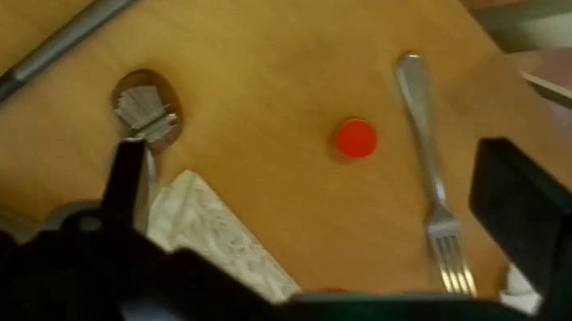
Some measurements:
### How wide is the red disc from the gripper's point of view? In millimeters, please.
36 millimetres

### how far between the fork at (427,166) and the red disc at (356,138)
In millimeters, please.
61 millimetres

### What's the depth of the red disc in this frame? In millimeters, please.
495 millimetres

